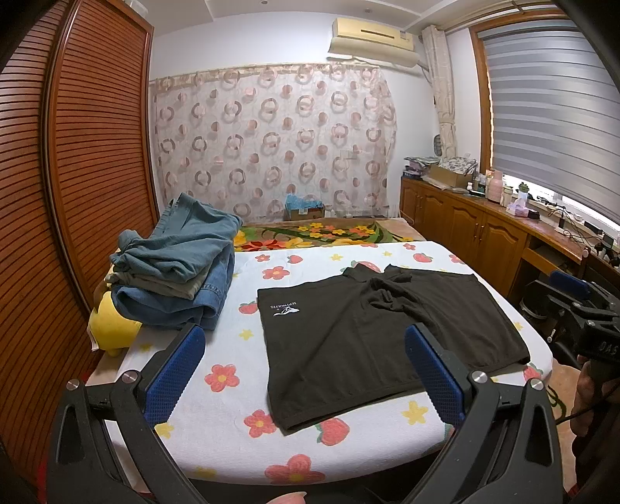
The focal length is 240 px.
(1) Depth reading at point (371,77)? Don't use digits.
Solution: One hundred fifty-eight centimetres
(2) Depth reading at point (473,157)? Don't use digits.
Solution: One hundred forty-three centimetres
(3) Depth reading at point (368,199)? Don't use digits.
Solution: Two hundred four centimetres
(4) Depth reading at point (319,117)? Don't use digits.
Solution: One hundred seventy-three centimetres
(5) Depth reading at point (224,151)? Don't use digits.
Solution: One hundred seventy-five centimetres
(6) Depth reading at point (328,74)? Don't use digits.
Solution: One hundred fifty-six centimetres
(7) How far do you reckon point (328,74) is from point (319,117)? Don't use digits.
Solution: Forty-two centimetres
